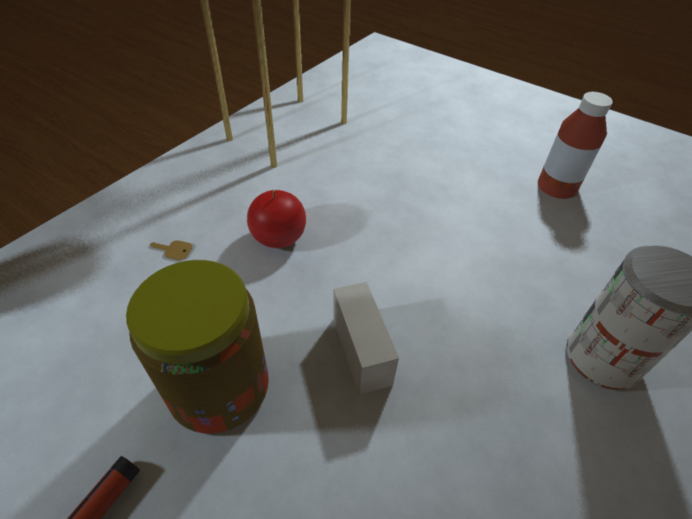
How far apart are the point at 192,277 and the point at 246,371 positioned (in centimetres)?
7.8

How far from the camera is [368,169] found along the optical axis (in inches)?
24.16

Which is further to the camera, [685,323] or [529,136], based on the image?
[529,136]

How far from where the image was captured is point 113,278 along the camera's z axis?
481 mm

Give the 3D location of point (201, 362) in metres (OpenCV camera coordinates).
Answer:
(-0.092, 0.066, 0.300)

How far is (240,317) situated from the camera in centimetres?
30.6

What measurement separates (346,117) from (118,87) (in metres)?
1.966

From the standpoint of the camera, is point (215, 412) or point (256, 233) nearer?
point (215, 412)

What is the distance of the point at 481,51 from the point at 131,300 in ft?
8.856

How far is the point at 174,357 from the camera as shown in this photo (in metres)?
0.290

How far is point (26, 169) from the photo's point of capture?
178.2 centimetres

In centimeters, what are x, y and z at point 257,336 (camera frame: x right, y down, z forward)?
(-6.4, 5.6, 33.9)

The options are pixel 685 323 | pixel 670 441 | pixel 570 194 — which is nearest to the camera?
pixel 685 323

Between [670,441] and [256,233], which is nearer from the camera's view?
[670,441]

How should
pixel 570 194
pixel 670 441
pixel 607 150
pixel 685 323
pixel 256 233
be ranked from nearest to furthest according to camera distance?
1. pixel 685 323
2. pixel 670 441
3. pixel 256 233
4. pixel 570 194
5. pixel 607 150

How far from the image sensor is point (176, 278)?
1.065ft

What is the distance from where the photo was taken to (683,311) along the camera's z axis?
1.061 ft

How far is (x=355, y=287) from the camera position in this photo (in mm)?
421

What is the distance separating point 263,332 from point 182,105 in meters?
1.962

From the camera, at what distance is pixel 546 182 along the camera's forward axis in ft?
1.913

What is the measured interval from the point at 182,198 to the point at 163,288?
0.897 ft

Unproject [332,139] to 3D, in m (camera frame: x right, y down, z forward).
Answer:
(-0.019, -0.168, 0.656)

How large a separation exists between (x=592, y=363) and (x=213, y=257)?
1.247ft
